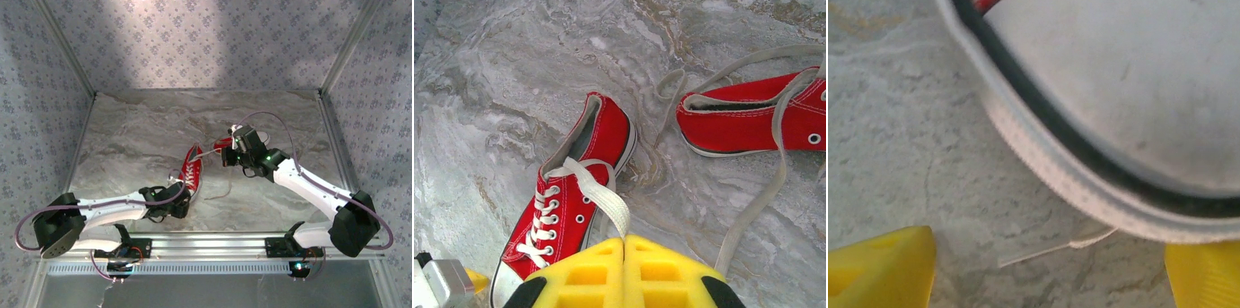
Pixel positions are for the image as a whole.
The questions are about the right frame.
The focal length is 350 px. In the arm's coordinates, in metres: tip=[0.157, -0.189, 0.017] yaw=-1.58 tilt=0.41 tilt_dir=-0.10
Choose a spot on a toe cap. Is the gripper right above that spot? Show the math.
Toe cap: pixel (1172, 74)
Where the gripper would land: (1046, 233)
Offset right in the image ≈ 0.017 m
Offset up in the image ≈ 0.042 m
Image right, in the arm's axes = (cos(yaw), sin(yaw)) = (cos(-1.58), sin(-1.58)) = (-0.009, -1.000)
Image up, in the arm's axes = (-sin(yaw), cos(yaw)) = (1.000, -0.009)
Move = offset right * image right + offset up * image up = 0.017 * (-0.009, -1.000) + 0.042 * (1.000, -0.009) = (0.042, -0.017) m
New position = tip + move = (0.157, -0.189) + (0.042, -0.017) = (0.199, -0.206) m
Distance to move = sqrt(0.042^2 + (-0.017)^2) = 0.045 m
Lined up (within 0.02 m)? 0.045 >= 0.02, so no
